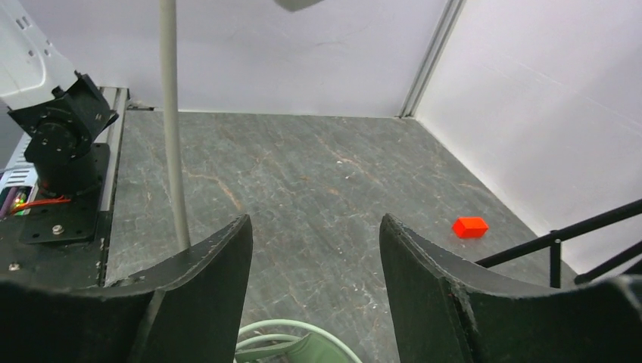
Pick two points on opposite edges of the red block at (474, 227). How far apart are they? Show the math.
Actual size: about 5.8 cm
Edge pixels: (453, 227), (487, 227)
Size in the image = 487 - 453 = 34 px
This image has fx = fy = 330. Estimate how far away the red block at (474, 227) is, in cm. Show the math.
Distance = focal length * actual size / size in the image = 330 * 5.8 / 34 = 56.3 cm
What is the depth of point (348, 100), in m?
0.89
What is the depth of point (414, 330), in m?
0.10
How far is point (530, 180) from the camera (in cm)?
65.5
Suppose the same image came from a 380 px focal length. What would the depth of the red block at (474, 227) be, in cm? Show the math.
Distance = focal length * actual size / size in the image = 380 * 5.8 / 34 = 64.8 cm
